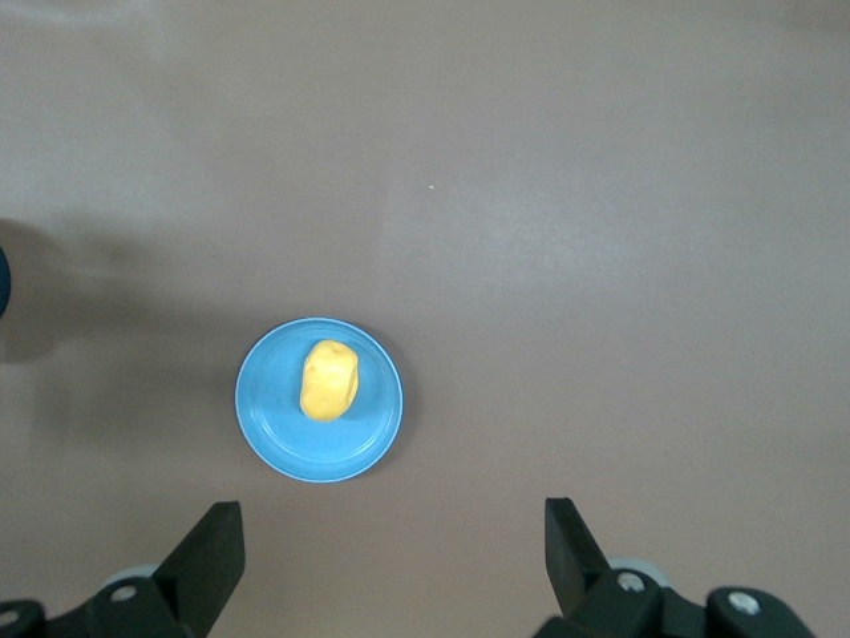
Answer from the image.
[request] To reach the plate at (286, 437) from the image centre, should the gripper move away from or towards the image's right edge?
[reply] away from
[request] For someone looking through this camera's viewfinder, is the plate at (286, 437) on their left or right?
[reply] left
